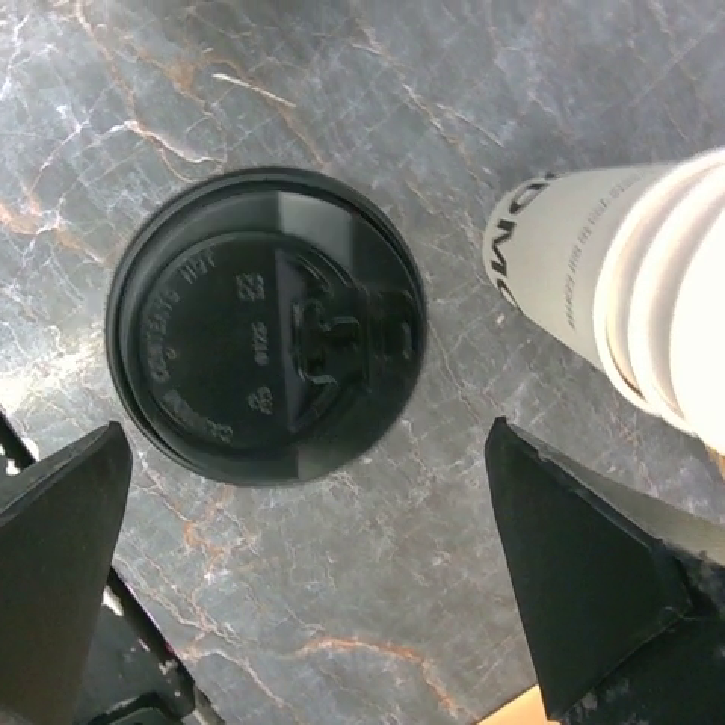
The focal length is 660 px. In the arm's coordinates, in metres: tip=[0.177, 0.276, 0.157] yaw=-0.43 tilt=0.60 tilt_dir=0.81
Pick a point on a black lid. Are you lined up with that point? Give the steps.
Black lid: at (266, 301)
Spot straight below the gripper: (282, 389)
Error right in the picture ≈ -0.004 m
Error up in the picture ≈ 0.025 m
Picture right, in the arm's axes = (cos(yaw), sin(yaw)) = (cos(-0.43), sin(-0.43)) = (0.909, -0.417)
Picture up, in the arm's axes = (-sin(yaw), cos(yaw)) = (0.417, 0.909)
Move = error right * picture right + error up * picture up = -0.004 * (0.909, -0.417) + 0.025 * (0.417, 0.909) = (0.007, 0.024) m
Target = tip + move = (0.177, 0.276) + (0.007, 0.024) = (0.184, 0.300) m
Length of the move = sqrt(0.007^2 + 0.024^2) = 0.025 m
Lined up (within 0.02 m)? 0.025 >= 0.02, so no
